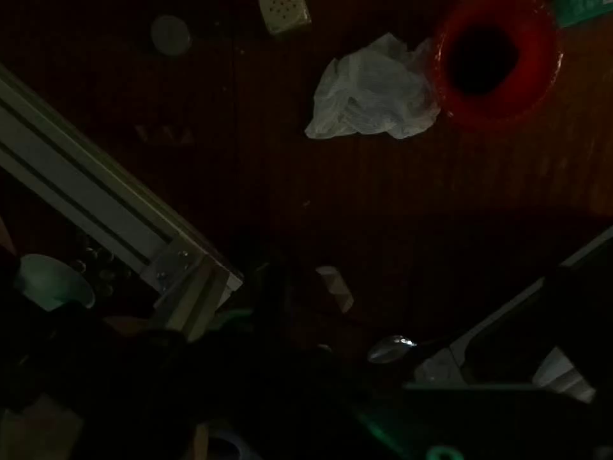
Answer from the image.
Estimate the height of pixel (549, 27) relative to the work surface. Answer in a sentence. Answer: Relative to the work surface, the height of pixel (549, 27) is 40 millimeters.
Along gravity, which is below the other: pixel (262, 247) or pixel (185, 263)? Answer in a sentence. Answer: The one that's lower is pixel (262, 247).
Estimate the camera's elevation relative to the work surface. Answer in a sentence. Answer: The lens's height over the work surface is 590 millimeters.
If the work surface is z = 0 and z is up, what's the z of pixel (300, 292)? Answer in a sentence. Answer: Pixel (300, 292) is 0 millimeters above the work surface.
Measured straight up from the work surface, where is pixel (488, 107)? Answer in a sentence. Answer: Relative to the work surface, the height of pixel (488, 107) is 24 millimeters.
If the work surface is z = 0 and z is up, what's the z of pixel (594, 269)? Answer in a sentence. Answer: Pixel (594, 269) is 59 millimeters above the work surface.
